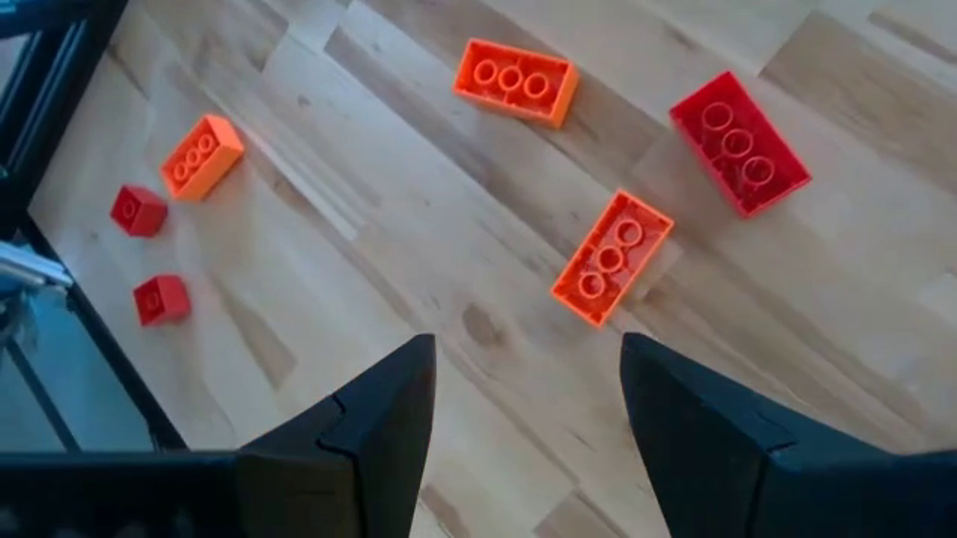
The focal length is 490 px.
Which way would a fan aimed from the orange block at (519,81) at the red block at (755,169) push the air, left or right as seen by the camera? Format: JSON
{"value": "right"}
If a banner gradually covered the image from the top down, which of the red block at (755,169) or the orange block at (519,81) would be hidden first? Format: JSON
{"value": "the orange block"}
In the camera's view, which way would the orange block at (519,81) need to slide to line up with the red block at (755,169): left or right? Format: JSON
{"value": "right"}
